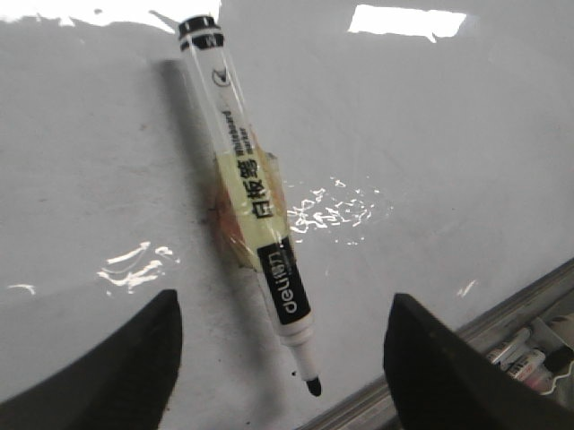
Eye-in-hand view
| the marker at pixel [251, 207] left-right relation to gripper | left |
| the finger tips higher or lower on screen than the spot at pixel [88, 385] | higher |
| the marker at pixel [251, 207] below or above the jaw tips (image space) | above |
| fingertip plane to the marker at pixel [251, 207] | 3.7 cm |
